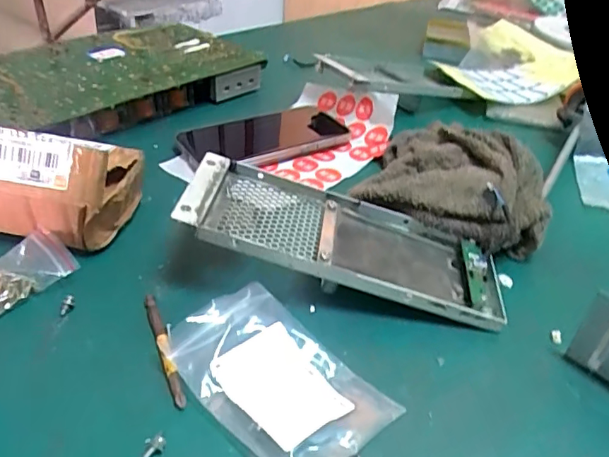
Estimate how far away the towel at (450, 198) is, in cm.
43.5
